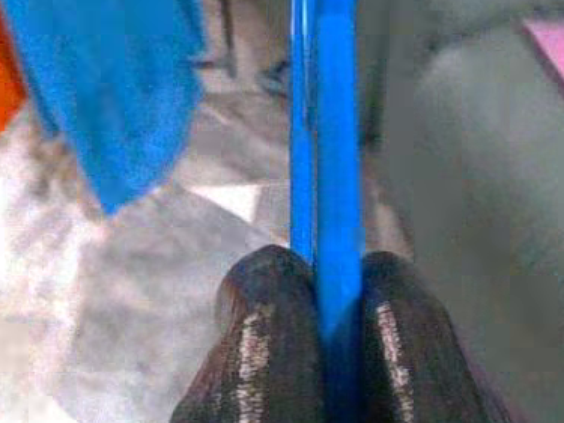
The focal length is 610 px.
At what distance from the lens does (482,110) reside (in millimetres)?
654

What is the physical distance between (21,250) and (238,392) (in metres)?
1.005

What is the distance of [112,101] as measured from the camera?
834 millimetres

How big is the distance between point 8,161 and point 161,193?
30.1cm

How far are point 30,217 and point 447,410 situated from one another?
1.066 m

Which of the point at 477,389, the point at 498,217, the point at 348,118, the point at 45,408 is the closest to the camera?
the point at 477,389

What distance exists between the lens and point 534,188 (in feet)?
1.933

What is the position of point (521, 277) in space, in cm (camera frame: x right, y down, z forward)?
(23.6, 6.6, 59.9)

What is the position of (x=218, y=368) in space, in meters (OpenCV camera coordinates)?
(-0.007, 0.017, 0.065)

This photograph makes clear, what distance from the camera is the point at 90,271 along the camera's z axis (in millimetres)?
953

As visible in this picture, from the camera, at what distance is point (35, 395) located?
0.807 meters

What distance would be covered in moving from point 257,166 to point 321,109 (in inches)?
41.99

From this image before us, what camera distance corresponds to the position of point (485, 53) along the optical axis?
2.219 ft

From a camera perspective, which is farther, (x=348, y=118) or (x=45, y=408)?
(x=45, y=408)

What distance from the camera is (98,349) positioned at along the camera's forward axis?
2.813 ft

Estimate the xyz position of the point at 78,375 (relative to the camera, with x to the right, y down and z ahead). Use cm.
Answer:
(-28.4, 22.9, 82.9)

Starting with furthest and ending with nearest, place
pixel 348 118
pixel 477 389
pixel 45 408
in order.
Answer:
pixel 45 408
pixel 348 118
pixel 477 389

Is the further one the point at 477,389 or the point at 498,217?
the point at 498,217

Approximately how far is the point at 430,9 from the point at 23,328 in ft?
2.307

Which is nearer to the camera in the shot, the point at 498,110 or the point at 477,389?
the point at 477,389

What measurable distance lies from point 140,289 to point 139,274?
1.15 inches

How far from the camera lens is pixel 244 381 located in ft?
0.203

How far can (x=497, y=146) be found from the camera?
24.80 inches
